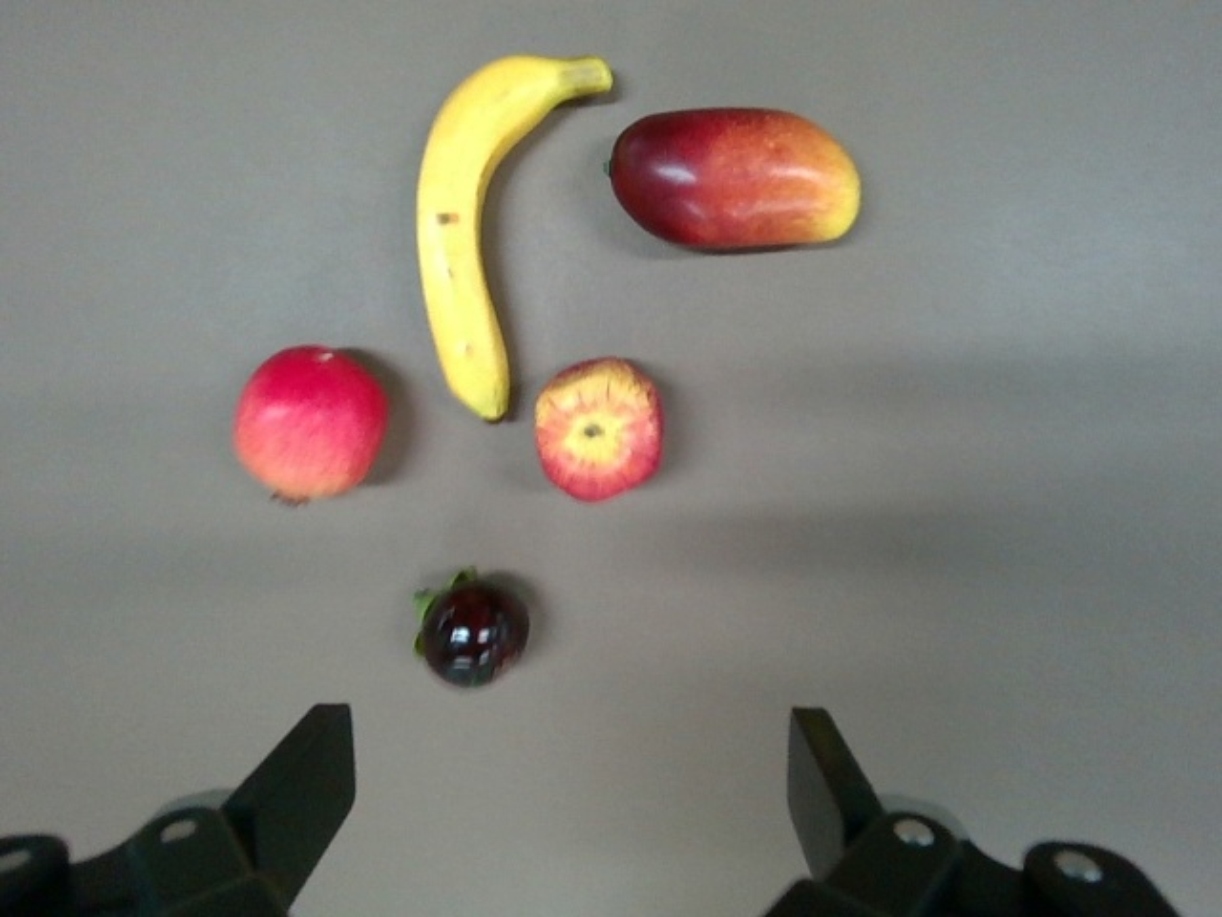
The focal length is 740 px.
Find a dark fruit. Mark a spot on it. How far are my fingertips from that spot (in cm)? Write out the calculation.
Where the fingertips would meet: pixel (570, 746), depth ≈ 16.4 cm
Dark fruit: pixel (472, 631), depth ≈ 40.0 cm
Ahead = object depth - fingertip depth = 40.0 - 16.4 = 23.6 cm
Right of the fingertips ≈ -6.8 cm
Down from the fingertips ≈ 2.7 cm
Straight-line distance = √(ahead² + right² + down²) = √(23.6² + (-6.8)² + 2.7²) = 24.7 cm
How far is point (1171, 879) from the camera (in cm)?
45.1
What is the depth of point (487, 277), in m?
0.410
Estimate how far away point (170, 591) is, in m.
0.456
